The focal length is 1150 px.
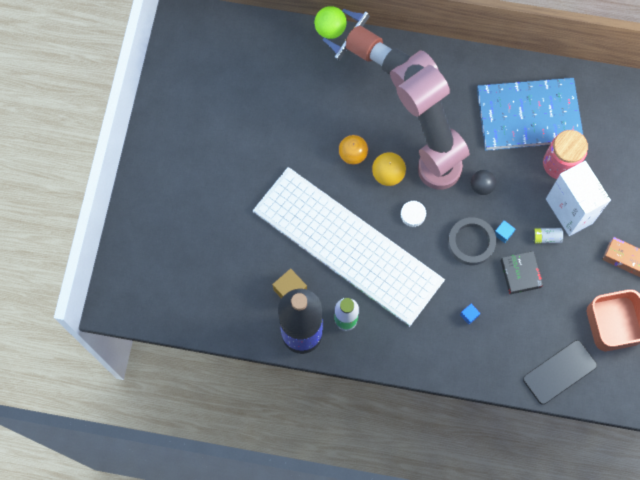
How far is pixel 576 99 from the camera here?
2643 mm

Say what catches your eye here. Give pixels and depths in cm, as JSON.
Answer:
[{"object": "box", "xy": [521, 272], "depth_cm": 252.0}, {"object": "block", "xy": [288, 283], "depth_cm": 248.8}]

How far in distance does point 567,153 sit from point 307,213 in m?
0.584

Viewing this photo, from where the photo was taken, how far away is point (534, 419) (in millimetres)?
3071

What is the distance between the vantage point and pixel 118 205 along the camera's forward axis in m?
2.593

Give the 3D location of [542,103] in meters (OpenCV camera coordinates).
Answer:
(0.510, -0.313, 2.640)

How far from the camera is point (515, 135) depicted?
2618 mm

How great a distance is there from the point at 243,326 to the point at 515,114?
785 millimetres

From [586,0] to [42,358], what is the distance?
6.164 feet

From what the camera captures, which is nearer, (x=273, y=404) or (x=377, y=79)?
(x=377, y=79)

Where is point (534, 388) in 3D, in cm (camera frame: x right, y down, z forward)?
(45.9, 31.8, 246.7)

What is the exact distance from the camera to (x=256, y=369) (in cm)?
311.0

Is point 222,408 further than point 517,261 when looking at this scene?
Yes

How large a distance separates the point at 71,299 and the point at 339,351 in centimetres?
58.1

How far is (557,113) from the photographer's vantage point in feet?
8.639

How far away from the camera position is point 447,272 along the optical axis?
8.361 feet

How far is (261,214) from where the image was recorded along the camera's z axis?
257.2 cm
